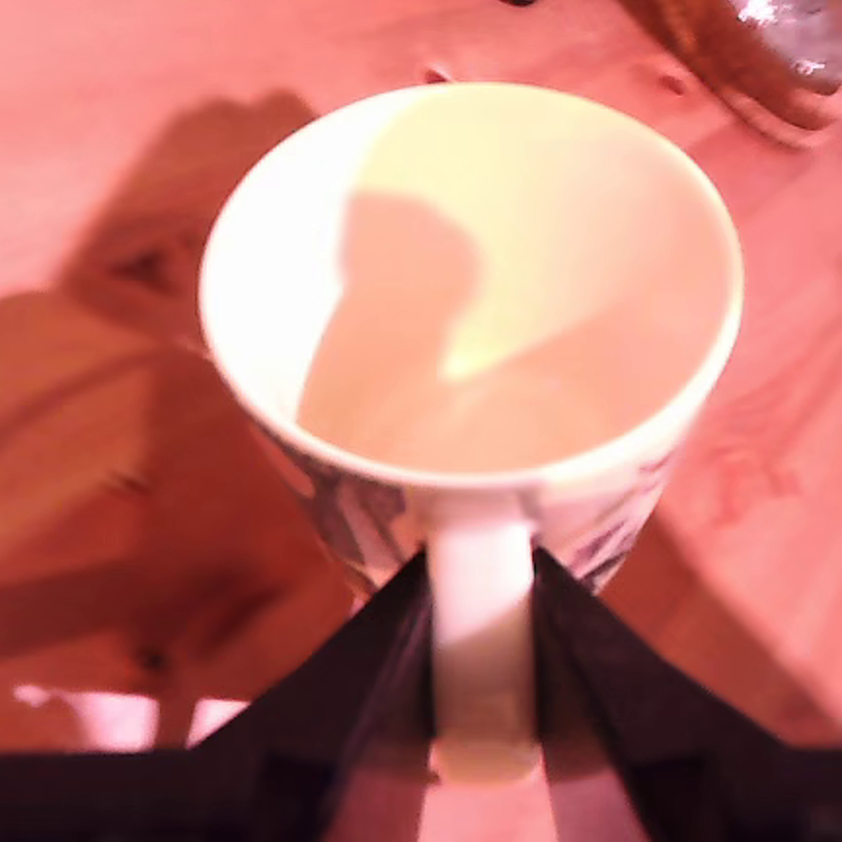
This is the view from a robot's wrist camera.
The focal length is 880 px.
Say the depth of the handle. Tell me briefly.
About 12 centimeters from the camera.
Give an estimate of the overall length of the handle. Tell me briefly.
4 centimeters end to end.
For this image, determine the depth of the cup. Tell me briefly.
That's 19 centimeters.
